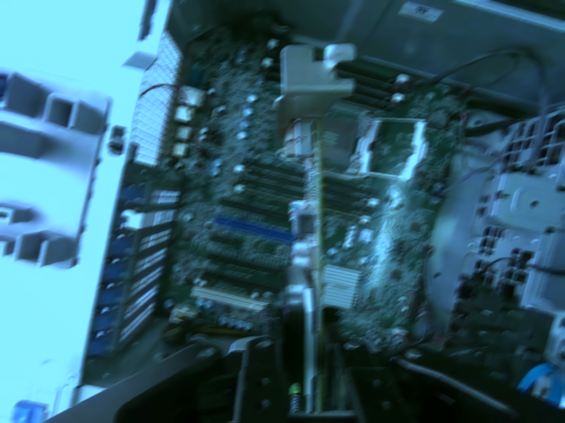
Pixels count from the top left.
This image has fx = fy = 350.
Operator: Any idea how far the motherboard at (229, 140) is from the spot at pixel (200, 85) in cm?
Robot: 6.5 centimetres
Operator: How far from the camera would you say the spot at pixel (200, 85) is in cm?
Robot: 37.4 centimetres
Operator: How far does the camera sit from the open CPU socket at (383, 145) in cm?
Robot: 39.0 centimetres
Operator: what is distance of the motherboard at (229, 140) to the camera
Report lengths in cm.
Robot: 38.3 centimetres
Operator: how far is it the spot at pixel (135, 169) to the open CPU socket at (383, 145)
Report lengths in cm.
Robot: 26.0 centimetres
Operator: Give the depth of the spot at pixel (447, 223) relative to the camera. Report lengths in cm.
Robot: 40.9 centimetres
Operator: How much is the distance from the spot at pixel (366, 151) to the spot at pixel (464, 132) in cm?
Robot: 12.6 centimetres
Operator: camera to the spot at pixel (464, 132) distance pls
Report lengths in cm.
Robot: 40.1 centimetres
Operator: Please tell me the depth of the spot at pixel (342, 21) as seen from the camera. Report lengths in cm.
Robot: 32.0 centimetres
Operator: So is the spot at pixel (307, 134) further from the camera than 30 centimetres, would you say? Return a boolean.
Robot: false
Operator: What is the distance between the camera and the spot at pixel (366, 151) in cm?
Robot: 37.8 centimetres
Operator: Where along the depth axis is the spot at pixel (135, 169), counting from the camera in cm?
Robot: 28.8 centimetres
